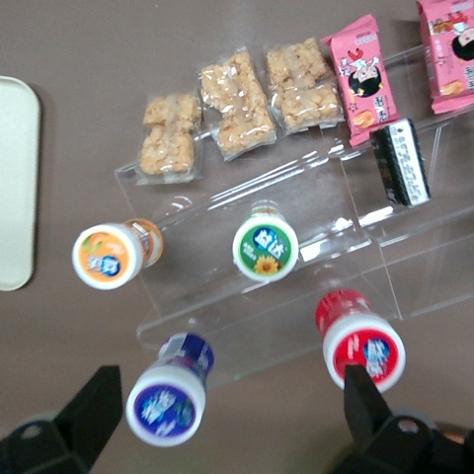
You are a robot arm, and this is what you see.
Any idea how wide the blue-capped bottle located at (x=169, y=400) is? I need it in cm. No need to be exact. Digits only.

5

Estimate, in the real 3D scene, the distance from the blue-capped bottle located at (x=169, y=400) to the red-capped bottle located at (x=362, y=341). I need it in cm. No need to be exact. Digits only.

14

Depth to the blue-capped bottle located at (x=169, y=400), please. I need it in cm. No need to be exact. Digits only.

27

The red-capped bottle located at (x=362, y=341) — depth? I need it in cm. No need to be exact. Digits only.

26

